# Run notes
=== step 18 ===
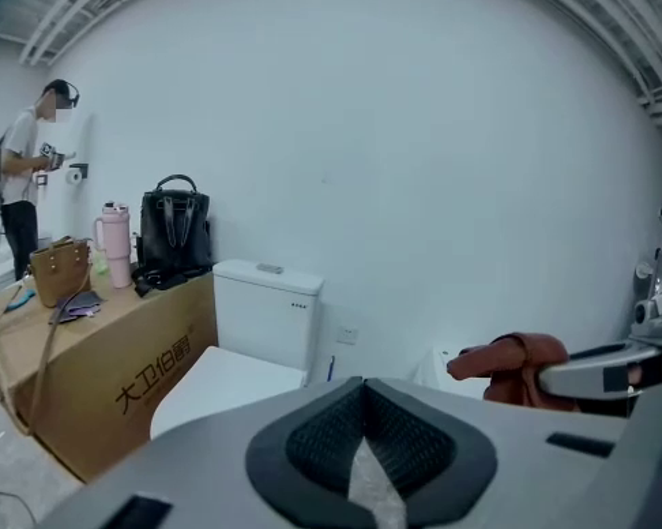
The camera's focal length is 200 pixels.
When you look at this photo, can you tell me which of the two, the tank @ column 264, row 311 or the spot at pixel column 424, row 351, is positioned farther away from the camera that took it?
It's the spot at pixel column 424, row 351.
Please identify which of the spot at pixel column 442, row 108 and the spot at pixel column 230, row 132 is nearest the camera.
The spot at pixel column 442, row 108 is the nearer one.
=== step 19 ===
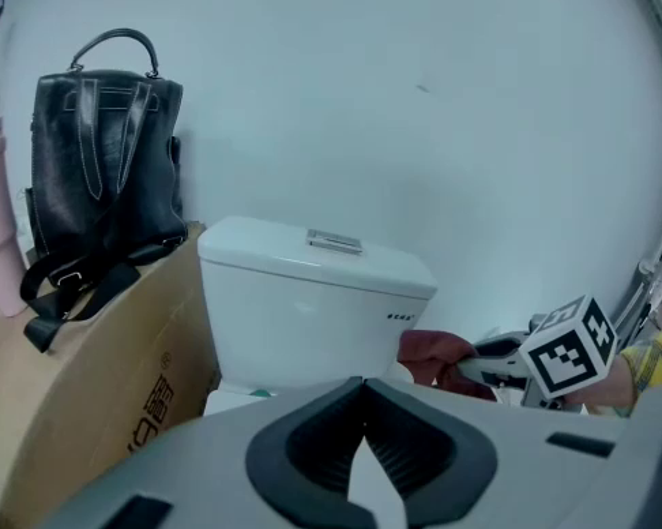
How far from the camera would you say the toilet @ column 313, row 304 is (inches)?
Roughly 11.4 inches.
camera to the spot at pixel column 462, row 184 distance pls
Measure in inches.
16.1 inches from the camera.
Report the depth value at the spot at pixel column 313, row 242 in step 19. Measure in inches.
The depth is 11.7 inches.
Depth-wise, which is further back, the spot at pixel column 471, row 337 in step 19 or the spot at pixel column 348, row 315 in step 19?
The farther one is the spot at pixel column 471, row 337 in step 19.
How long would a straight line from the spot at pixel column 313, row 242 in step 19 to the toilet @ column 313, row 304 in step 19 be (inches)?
approx 3.5 inches
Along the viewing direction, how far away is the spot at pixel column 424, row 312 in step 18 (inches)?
30.7 inches, roughly.
